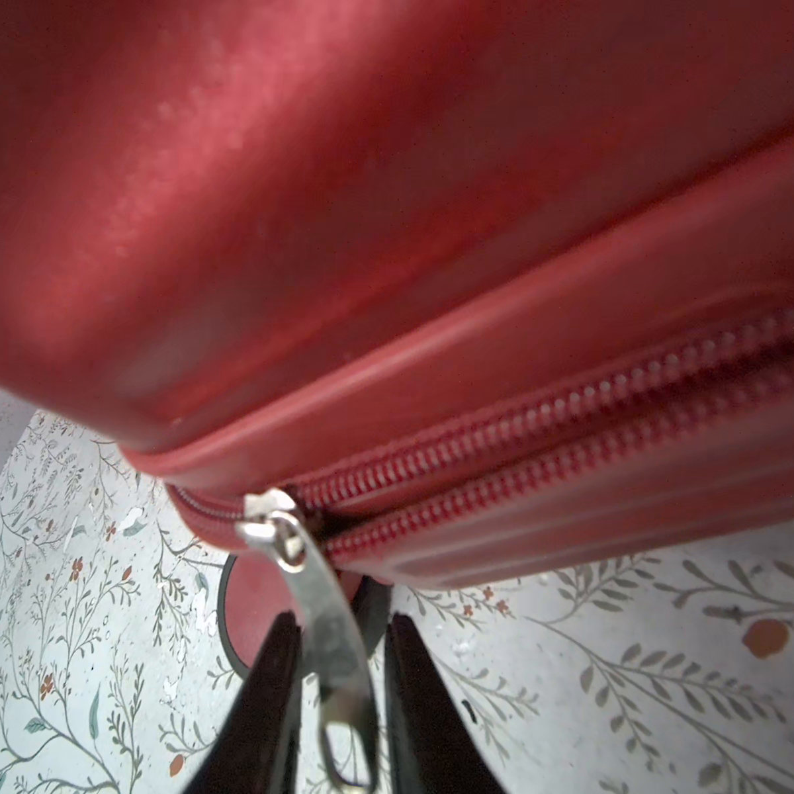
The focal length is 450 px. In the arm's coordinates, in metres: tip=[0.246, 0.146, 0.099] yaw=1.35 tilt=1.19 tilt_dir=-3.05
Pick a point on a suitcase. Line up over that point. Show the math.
Suitcase: pixel (539, 279)
Spot straight below the gripper: (344, 645)
Gap right in the image ≈ 0.061 m
Gap up in the image ≈ 0.024 m
Image right, in the arm's axes = (cos(yaw), sin(yaw)) = (cos(1.35), sin(1.35)) = (0.219, 0.976)
Image up, in the arm's axes = (-sin(yaw), cos(yaw)) = (-0.976, 0.219)
Move = gap right * image right + gap up * image up = 0.061 * (0.219, 0.976) + 0.024 * (-0.976, 0.219) = (-0.010, 0.065) m
Goal = tip + move = (0.246, 0.146) + (-0.010, 0.065) = (0.236, 0.211) m
Distance to move = sqrt((-0.010)^2 + 0.065^2) = 0.066 m
Lined up before moving (within 0.02 m)? 0.066 >= 0.02, so no
